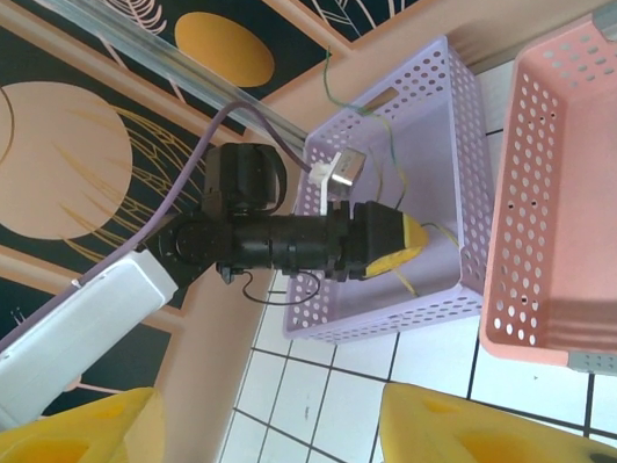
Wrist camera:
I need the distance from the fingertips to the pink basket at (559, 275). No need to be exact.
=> 40 centimetres
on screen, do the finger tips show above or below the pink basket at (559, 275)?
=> below
